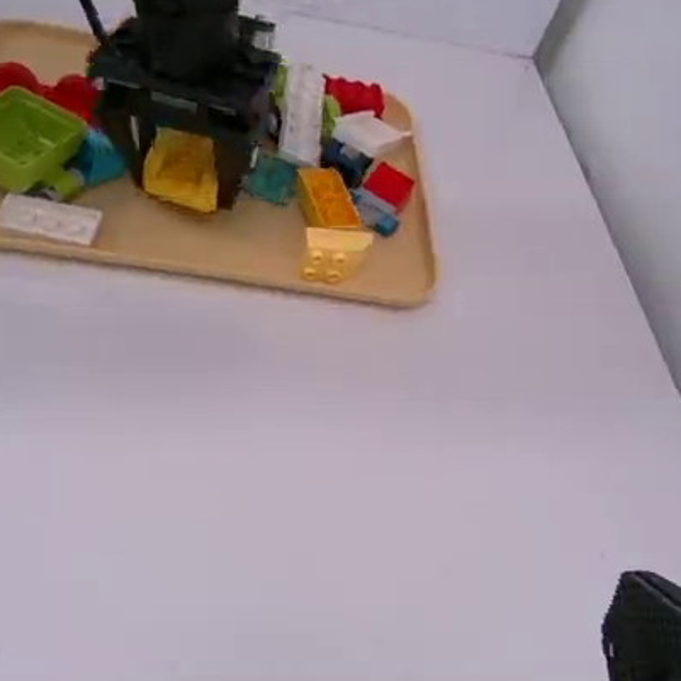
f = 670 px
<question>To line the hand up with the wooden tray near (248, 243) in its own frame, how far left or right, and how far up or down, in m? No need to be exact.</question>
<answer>To line the gripper up with the wooden tray near (248, 243) in its own frame, it should move 0.03 meters left and 0.06 meters down.</answer>
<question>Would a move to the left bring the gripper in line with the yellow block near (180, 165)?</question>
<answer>yes</answer>
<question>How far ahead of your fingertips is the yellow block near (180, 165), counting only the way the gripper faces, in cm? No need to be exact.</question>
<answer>In the gripper's forward direction, the gap from the tips to the yellow block near (180, 165) measures 41 centimeters.</answer>
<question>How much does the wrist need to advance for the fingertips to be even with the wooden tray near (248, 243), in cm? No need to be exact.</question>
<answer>Projected onto the approach axis, the distance from the fingertips to the wooden tray near (248, 243) comes to 41 centimeters.</answer>
